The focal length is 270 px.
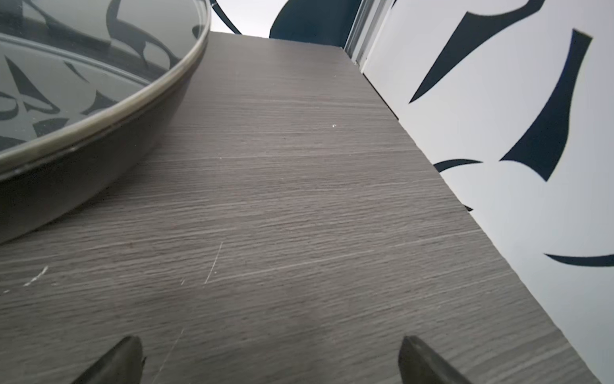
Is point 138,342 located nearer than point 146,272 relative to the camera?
Yes

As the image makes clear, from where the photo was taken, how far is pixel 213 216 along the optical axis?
18.0 centimetres

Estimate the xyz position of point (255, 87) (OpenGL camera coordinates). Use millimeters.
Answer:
(-60, 111, -302)

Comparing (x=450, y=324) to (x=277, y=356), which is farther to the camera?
(x=450, y=324)

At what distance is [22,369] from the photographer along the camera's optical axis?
0.103m

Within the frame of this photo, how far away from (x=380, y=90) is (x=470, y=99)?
160 mm

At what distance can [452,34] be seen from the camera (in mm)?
349

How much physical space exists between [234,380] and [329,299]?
0.224 feet

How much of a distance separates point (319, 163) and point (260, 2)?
0.895 ft

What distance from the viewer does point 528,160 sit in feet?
0.946

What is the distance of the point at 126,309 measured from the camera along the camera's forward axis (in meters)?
0.130

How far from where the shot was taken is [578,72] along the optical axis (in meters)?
0.257

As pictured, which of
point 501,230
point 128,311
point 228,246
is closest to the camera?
point 128,311

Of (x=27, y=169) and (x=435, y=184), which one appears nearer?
(x=27, y=169)

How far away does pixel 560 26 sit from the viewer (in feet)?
0.869

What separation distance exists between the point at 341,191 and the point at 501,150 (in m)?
0.193

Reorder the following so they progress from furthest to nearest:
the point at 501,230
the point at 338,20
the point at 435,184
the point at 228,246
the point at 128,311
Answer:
the point at 338,20, the point at 501,230, the point at 435,184, the point at 228,246, the point at 128,311

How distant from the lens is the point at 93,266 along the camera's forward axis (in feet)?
0.450

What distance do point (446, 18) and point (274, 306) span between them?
381mm

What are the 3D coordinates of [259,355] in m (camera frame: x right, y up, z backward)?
(-0.025, -0.080, -0.137)

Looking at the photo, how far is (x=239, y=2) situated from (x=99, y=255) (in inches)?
14.28

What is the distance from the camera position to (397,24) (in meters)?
0.421

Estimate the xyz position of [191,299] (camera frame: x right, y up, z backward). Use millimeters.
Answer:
(-66, -57, -143)
